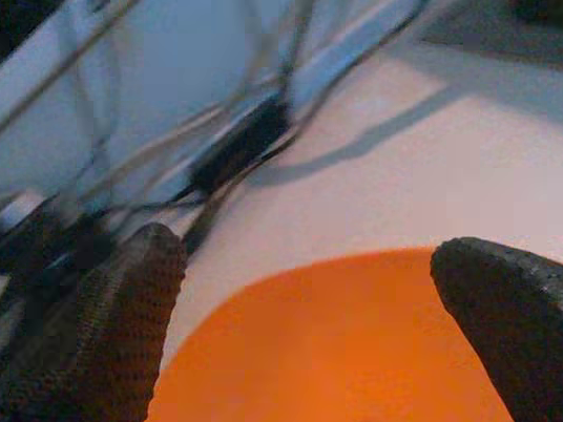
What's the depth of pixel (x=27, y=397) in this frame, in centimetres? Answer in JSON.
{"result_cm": 5.4}
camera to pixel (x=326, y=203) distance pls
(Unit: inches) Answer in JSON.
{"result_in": 12.1}
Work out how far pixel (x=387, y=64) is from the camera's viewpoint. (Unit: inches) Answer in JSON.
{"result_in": 16.8}
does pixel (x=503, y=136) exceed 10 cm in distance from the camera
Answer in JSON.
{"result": true}
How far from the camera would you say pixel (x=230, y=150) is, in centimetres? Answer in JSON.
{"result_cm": 46.7}
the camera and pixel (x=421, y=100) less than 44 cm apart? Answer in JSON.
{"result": true}
